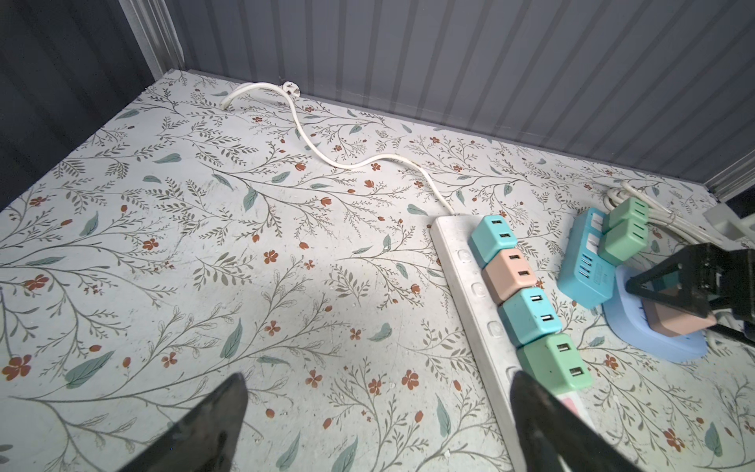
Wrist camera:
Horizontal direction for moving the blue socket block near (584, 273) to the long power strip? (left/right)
Left.
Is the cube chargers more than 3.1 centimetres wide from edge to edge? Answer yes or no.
Yes.
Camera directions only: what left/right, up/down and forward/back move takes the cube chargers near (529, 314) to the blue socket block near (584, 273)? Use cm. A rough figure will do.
Right by 12 centimetres, up by 2 centimetres, forward by 9 centimetres.
